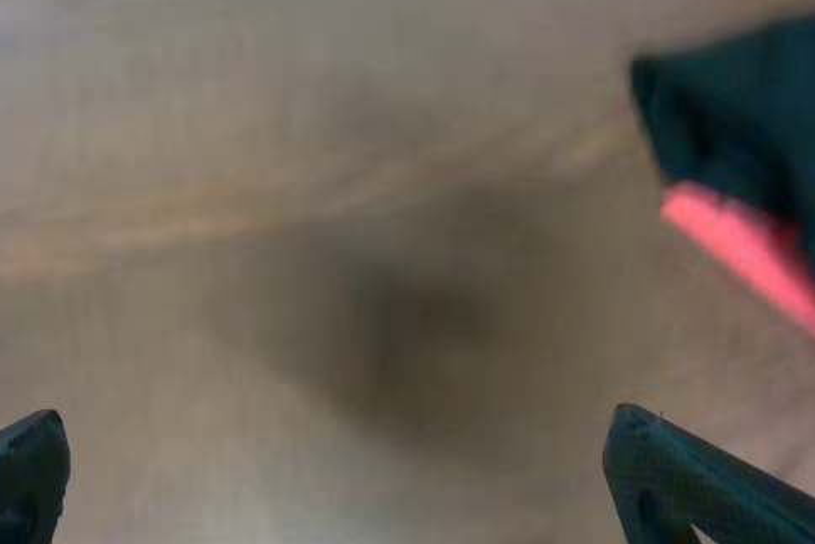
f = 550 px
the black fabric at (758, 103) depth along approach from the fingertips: 20 centimetres
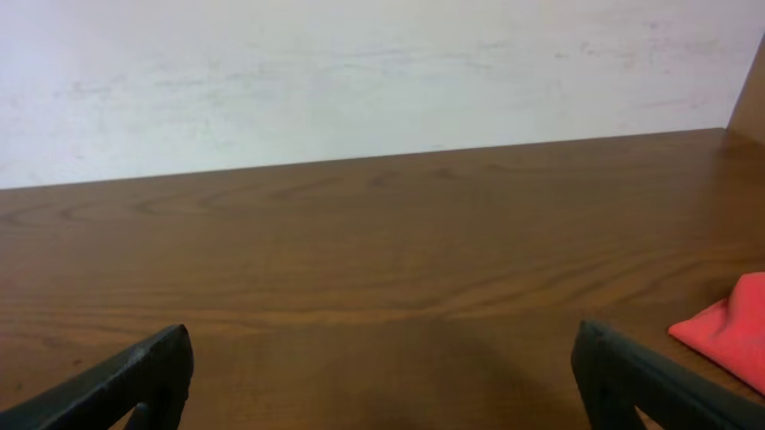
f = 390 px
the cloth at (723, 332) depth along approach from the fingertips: 13 centimetres
